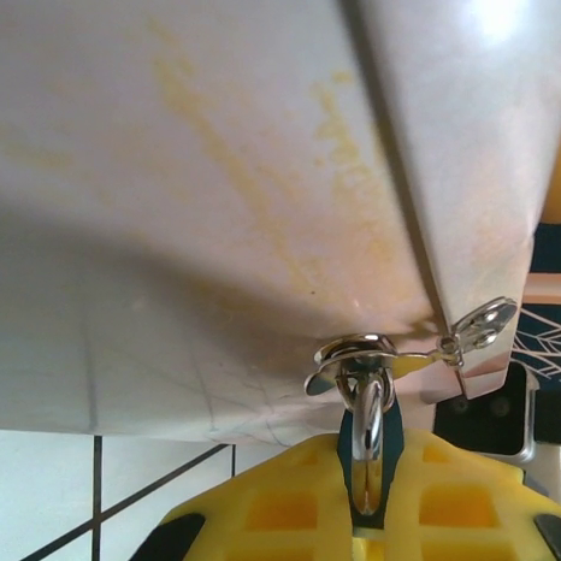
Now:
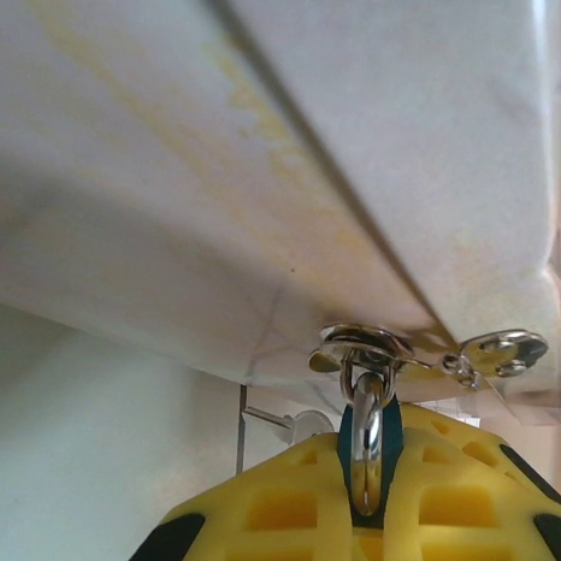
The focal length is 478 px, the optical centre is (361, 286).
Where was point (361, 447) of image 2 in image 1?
moved
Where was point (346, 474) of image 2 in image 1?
on the gripper
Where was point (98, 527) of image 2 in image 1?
out of view
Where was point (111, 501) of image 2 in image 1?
out of view
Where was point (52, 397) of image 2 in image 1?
out of view
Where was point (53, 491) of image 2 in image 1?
out of view
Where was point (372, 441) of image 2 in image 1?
moved
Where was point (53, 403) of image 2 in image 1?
out of view
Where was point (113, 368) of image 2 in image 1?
out of view
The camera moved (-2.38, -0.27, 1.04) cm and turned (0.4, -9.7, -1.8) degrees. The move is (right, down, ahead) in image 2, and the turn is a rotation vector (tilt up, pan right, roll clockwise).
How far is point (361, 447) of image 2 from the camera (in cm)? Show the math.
Same point in image 1: it moved, so can't triangulate
Depth by eye ≈ 7.0 cm
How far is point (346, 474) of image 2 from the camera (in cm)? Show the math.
Same point in image 1: it moves with the camera, so can't triangulate
Depth by eye ≈ 7.4 cm
